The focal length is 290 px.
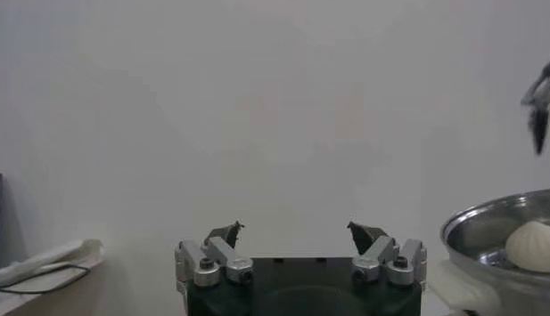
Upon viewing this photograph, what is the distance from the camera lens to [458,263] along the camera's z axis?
31.8 centimetres

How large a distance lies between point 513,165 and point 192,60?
2.288ft

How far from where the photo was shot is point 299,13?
59.4 cm

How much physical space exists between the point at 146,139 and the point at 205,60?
0.213m

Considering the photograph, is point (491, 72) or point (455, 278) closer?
point (455, 278)

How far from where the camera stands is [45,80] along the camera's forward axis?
648mm

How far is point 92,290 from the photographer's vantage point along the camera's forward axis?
682 millimetres

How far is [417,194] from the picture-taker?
607 millimetres

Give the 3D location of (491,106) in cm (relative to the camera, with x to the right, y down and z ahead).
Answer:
(43.8, -10.4, 58.2)

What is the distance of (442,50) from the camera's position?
58.1 cm

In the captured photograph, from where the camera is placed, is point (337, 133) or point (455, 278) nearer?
point (455, 278)

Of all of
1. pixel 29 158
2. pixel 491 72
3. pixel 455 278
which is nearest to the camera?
pixel 455 278

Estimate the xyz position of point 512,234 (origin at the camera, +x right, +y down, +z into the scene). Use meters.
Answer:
(0.332, 0.107, 0.399)

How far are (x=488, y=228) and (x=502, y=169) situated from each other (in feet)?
0.849

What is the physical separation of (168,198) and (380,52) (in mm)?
543

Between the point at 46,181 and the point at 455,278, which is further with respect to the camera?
the point at 46,181

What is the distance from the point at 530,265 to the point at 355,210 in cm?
30.1

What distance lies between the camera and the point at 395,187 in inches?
24.00

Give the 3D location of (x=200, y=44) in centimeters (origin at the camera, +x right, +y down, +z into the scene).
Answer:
(-15.6, -23.5, 61.4)

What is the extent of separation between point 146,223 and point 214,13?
476mm

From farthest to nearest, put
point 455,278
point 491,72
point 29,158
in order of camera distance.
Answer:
point 29,158 → point 491,72 → point 455,278

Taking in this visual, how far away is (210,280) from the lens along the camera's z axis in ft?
0.510

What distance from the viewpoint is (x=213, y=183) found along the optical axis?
2.090ft
